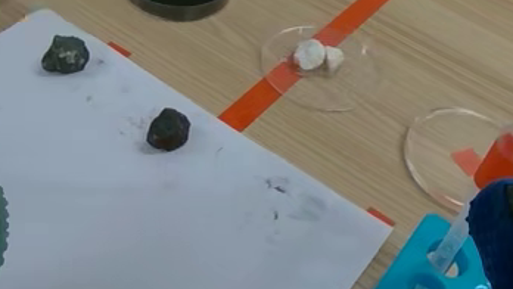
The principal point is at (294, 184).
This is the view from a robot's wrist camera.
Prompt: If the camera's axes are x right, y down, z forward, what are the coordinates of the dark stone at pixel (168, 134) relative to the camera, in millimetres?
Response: [-76, -30, 353]

